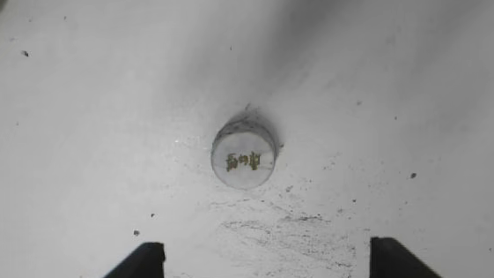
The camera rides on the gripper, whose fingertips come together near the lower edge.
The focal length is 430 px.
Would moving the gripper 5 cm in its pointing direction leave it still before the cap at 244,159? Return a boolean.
True
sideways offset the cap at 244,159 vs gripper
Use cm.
left: 1.0
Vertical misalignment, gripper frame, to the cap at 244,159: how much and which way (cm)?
up: 0.3
